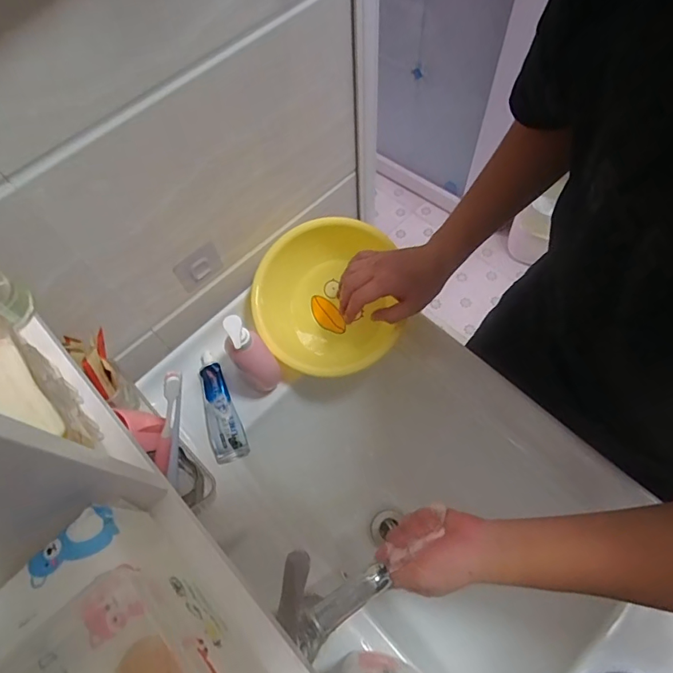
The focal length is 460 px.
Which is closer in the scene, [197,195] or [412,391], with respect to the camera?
[197,195]

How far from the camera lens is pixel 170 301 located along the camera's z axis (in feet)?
2.172

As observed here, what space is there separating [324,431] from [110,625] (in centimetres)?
54.5

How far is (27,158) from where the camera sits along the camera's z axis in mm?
404

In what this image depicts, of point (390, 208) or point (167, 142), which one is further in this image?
point (390, 208)

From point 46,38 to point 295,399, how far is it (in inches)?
20.10

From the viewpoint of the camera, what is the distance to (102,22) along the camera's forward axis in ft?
1.228

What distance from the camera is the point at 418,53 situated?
4.230ft

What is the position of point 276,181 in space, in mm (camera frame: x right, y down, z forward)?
(-85, -220, 655)

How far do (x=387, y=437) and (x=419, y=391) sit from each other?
3.65 inches

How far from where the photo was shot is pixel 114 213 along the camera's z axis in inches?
20.22

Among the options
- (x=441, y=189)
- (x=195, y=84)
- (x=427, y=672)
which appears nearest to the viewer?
(x=195, y=84)

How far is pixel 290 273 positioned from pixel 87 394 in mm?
430

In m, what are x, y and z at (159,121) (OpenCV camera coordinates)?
(-0.182, -0.221, 0.472)

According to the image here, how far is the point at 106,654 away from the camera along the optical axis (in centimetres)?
18.2

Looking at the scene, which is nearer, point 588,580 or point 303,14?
point 588,580

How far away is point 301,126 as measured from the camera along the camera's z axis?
627mm

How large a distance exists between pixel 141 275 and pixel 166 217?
0.085 m

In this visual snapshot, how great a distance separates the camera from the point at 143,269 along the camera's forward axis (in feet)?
1.940

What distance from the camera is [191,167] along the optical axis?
1.792 ft

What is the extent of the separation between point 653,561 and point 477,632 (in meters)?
0.420

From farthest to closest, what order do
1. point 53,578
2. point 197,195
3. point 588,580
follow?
1. point 197,195
2. point 588,580
3. point 53,578

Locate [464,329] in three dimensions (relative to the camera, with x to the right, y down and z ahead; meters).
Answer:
(0.440, -0.025, 1.581)
